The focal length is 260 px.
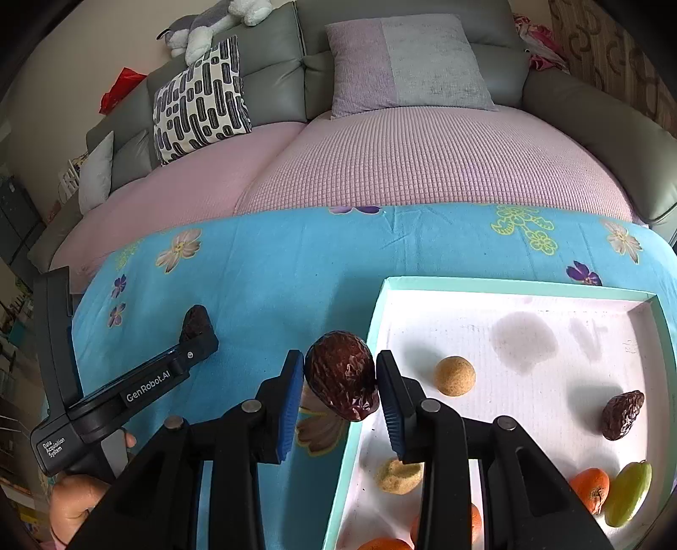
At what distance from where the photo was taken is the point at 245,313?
0.745ft

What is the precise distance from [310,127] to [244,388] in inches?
24.20

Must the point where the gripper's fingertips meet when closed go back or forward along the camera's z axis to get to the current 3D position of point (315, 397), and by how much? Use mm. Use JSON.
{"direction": "forward", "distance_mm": 43}

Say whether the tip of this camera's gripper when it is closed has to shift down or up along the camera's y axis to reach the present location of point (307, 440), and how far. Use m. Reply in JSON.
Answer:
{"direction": "down", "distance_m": 0.064}

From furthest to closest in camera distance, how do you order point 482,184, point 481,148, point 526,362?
point 481,148, point 482,184, point 526,362

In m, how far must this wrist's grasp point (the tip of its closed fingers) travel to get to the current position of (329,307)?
0.087

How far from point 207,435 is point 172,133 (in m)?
0.902

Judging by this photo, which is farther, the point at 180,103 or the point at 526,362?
the point at 180,103

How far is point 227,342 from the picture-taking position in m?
0.213

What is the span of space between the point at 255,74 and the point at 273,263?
2.714ft

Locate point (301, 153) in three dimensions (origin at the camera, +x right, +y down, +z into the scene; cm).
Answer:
(-6.5, -25.2, 42.4)

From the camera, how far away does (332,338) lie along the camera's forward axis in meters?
0.113

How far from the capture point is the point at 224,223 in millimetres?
322

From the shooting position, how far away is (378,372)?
10.7cm

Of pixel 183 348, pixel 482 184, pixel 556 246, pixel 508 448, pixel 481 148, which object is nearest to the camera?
pixel 508 448

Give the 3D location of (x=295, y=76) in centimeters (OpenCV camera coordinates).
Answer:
(-13.5, -70.3, 62.6)

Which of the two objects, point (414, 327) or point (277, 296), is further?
point (277, 296)

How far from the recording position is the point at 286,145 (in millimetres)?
603

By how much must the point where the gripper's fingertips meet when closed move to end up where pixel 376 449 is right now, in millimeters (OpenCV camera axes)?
(23, 61, 9)

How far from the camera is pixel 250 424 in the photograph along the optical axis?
6.9cm

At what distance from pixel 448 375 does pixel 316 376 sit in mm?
81

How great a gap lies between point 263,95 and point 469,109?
0.617m

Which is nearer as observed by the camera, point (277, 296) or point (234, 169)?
point (277, 296)

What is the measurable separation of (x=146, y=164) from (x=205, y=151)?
0.599 meters

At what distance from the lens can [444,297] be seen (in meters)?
0.178

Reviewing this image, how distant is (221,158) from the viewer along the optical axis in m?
0.539

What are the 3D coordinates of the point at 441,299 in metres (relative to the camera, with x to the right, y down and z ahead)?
(0.077, 0.006, 0.180)
